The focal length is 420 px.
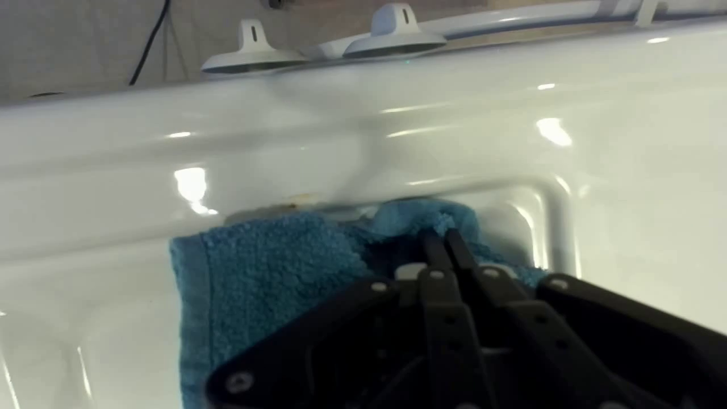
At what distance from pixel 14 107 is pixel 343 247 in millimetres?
125

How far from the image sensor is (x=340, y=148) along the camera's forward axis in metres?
0.16

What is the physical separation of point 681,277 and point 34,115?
271 mm

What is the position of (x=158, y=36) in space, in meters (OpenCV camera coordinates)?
(-0.508, -0.418, 1.022)

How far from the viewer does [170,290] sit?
0.18 meters

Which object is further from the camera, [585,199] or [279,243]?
[585,199]

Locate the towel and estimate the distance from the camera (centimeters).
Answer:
(267, 266), 13.7 centimeters

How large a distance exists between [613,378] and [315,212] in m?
0.10

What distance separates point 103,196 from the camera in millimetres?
155

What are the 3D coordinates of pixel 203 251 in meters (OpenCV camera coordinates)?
(-0.053, 0.015, 0.136)

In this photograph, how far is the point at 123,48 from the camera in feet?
3.33

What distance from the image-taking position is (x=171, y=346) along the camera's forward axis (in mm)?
181

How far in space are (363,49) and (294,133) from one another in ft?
0.25

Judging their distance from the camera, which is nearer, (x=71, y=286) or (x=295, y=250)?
(x=295, y=250)

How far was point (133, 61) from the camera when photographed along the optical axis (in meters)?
1.02

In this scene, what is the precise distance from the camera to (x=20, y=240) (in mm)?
155

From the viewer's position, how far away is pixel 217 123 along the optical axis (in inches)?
6.02

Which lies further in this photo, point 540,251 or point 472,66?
point 540,251
